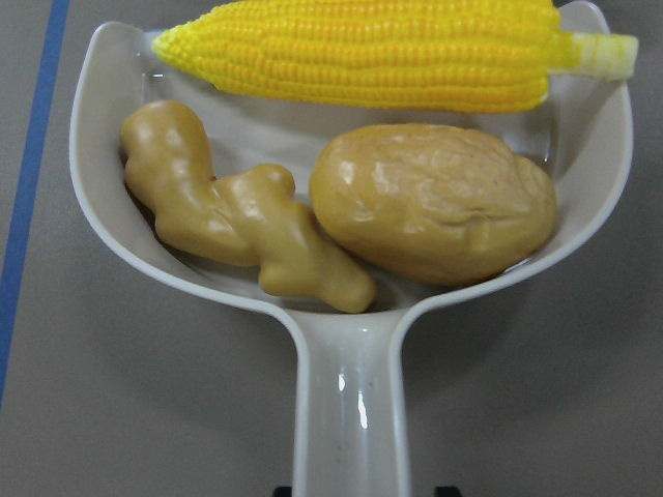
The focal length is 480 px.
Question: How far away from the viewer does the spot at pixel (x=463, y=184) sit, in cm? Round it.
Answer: approximately 17 centimeters

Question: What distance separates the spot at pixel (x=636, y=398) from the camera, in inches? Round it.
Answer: approximately 8 inches

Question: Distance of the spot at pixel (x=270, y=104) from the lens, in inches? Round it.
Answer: approximately 9 inches

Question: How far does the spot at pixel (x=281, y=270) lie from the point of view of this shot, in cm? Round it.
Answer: approximately 18 centimeters

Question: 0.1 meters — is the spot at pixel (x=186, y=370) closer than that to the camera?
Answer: nope

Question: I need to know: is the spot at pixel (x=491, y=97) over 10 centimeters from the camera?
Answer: yep

